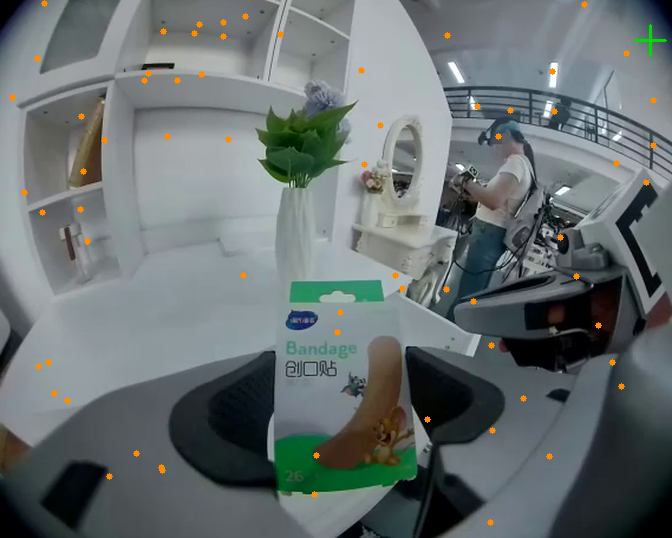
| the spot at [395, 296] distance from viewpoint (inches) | 19.9 |
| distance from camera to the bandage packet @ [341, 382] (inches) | 3.1 |
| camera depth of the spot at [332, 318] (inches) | 3.7 |
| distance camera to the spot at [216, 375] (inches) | 2.2 |
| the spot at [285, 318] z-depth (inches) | 3.6 |
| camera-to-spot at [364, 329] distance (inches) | 3.7 |
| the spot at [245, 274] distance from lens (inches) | 16.4 |
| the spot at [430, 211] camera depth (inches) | 73.3 |
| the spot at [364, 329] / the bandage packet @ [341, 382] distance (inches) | 1.2 |
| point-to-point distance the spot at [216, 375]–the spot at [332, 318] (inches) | 2.4 |
